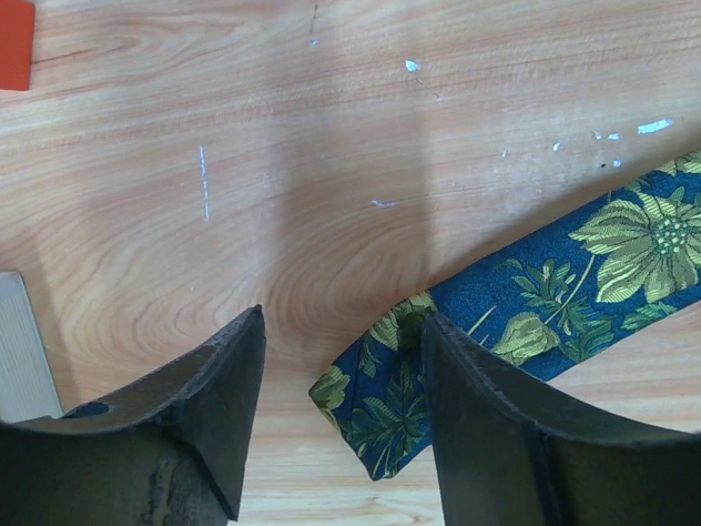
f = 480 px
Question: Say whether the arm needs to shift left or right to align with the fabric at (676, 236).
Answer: Right.

